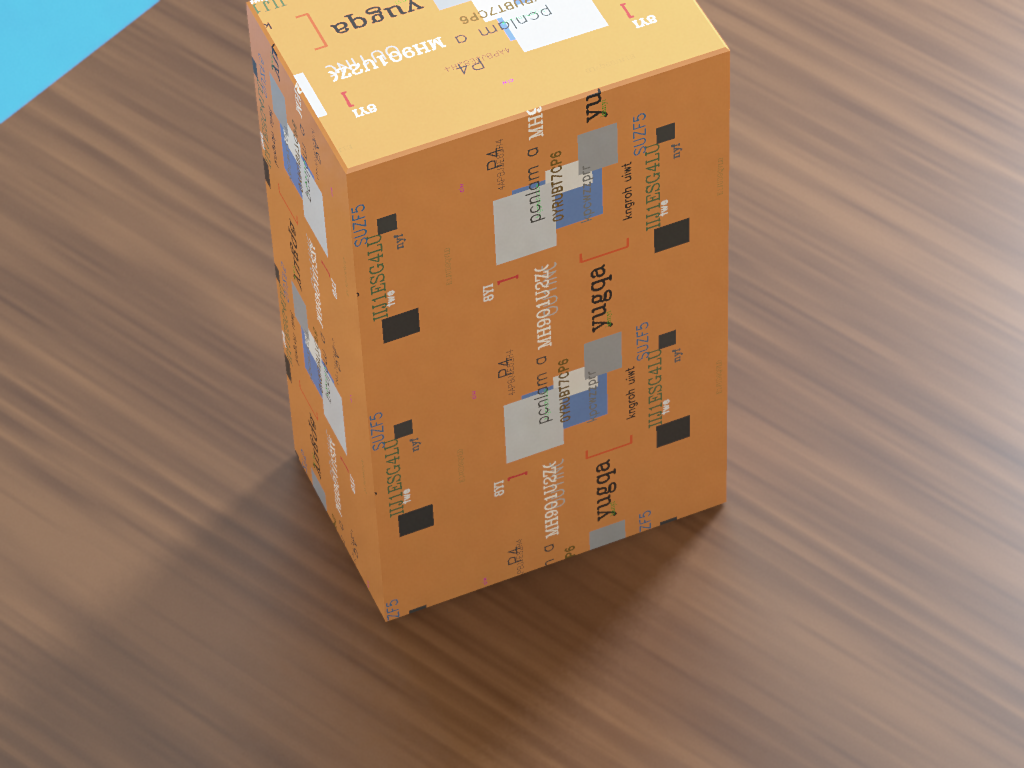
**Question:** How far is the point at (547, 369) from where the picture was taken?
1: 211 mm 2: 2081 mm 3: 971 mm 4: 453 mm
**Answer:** 3

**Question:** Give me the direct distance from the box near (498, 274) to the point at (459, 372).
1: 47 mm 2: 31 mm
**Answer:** 2

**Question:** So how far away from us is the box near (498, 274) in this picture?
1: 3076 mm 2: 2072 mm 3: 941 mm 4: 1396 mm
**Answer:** 3

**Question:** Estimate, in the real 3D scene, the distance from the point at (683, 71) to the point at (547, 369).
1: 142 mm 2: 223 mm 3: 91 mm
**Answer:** 3

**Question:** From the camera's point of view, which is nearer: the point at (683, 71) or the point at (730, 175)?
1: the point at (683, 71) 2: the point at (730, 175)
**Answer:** 1

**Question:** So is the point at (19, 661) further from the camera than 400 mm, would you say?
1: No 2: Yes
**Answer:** 2

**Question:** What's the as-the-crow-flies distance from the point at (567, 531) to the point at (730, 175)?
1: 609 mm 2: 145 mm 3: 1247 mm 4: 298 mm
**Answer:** 2

